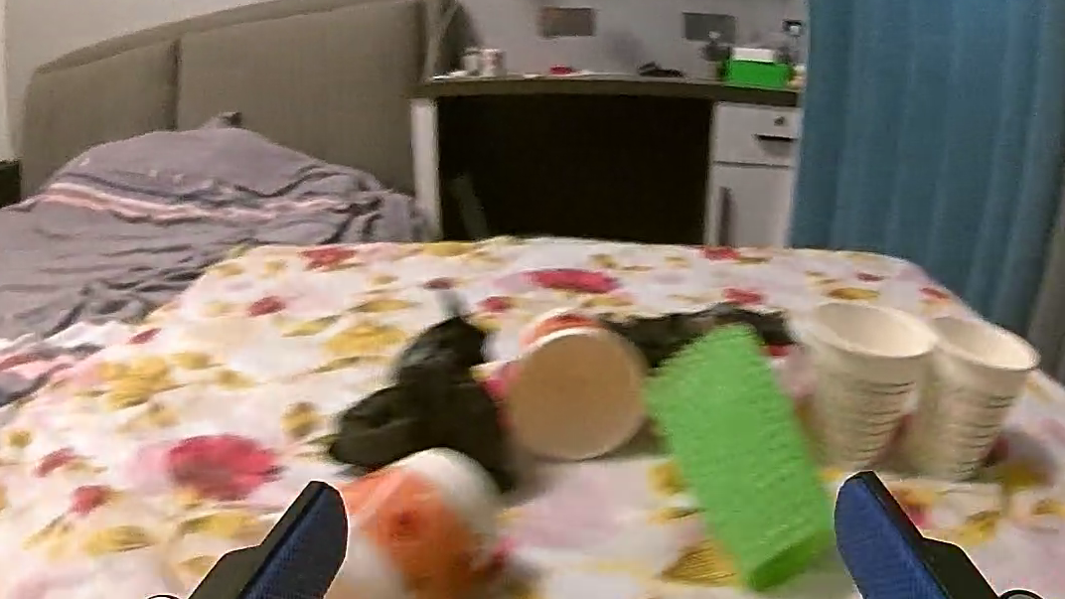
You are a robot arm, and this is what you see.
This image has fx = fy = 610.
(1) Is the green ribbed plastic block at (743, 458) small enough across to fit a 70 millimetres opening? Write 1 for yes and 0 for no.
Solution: 1
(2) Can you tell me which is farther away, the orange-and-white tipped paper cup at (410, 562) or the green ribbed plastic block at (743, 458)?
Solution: green ribbed plastic block
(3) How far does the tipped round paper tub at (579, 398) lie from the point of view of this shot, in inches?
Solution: 11.9
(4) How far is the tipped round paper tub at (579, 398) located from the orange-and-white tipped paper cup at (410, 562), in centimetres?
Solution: 14.2
